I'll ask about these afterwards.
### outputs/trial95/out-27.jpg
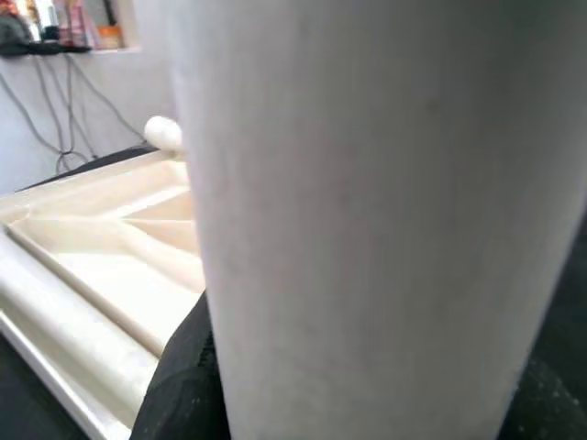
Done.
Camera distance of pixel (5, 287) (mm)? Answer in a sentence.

The distance from the camera to pixel (5, 287) is 213 millimeters.

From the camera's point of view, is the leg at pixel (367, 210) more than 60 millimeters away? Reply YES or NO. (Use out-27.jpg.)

NO

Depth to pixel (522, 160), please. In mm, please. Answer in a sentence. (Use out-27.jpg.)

Pixel (522, 160) sits 45 millimeters from the camera.

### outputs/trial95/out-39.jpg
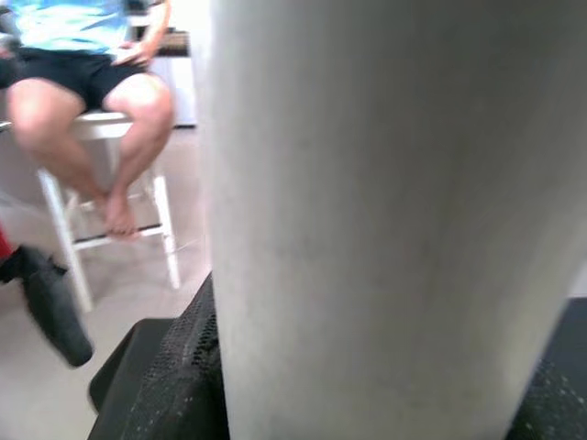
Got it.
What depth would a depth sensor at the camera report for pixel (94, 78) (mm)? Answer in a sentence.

The range from the camera to pixel (94, 78) is 1020 millimeters.

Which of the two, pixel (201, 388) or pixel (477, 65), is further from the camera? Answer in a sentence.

In this photo, of pixel (201, 388) and pixel (477, 65), the more distant one is pixel (201, 388).

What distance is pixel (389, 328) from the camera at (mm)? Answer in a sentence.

From the viewpoint of this photo, pixel (389, 328) is 53 millimeters away.

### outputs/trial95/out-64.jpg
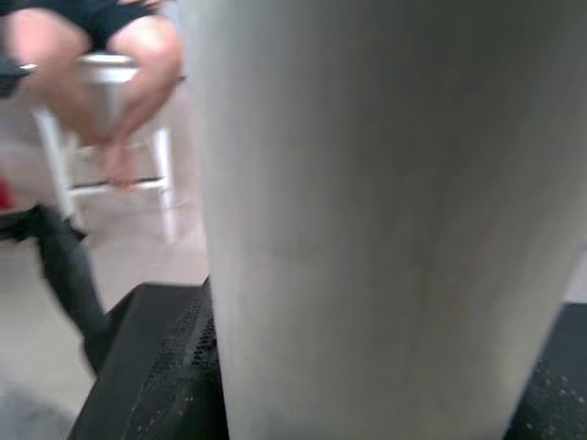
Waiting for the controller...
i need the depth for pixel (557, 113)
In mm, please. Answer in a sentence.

Pixel (557, 113) appears at a camera distance of 42 millimeters.

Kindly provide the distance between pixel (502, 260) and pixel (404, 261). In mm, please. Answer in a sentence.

The real-world distance between pixel (502, 260) and pixel (404, 261) is approximately 13 millimeters.

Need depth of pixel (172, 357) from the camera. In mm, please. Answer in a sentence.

Pixel (172, 357) appears at a camera distance of 64 millimeters.

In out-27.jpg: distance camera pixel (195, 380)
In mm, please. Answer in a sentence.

Pixel (195, 380) is at a depth of 65 millimeters.

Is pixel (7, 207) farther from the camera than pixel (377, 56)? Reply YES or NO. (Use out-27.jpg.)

YES

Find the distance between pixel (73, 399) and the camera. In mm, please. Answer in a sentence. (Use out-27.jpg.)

Seen from the camera, pixel (73, 399) lies at a depth of 165 millimeters.

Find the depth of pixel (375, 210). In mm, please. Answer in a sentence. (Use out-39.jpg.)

Pixel (375, 210) is at a depth of 48 millimeters.

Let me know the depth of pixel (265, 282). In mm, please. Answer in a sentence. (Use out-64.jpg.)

In camera coordinates, pixel (265, 282) has a depth of 56 millimeters.

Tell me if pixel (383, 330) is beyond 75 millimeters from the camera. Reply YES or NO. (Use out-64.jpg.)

NO

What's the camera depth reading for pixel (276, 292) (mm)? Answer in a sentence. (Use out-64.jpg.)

From the lens, pixel (276, 292) is about 55 millimeters away.

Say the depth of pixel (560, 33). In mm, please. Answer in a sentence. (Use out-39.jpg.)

Relative to the camera, pixel (560, 33) sits at a depth of 40 millimeters.

